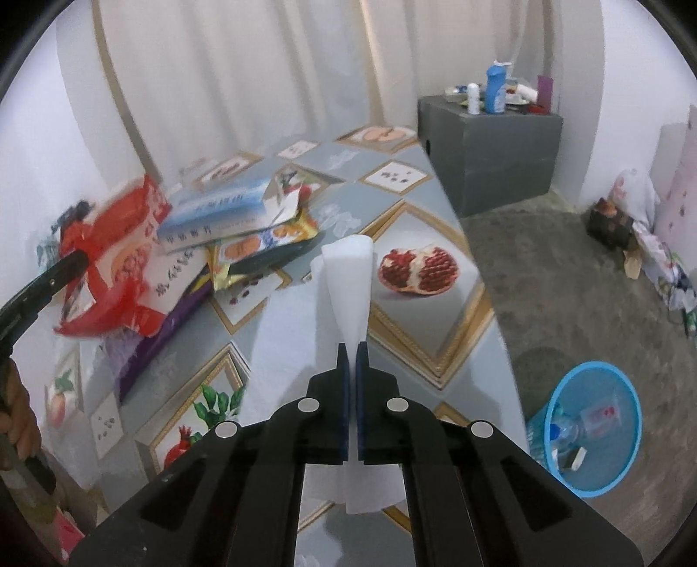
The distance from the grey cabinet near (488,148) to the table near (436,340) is 32 in.
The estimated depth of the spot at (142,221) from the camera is 9 in.
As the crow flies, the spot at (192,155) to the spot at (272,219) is 44 in.
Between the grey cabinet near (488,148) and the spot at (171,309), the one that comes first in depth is the spot at (171,309).
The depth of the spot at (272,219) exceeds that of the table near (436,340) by 3 in.
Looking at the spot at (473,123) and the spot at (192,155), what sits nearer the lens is the spot at (473,123).
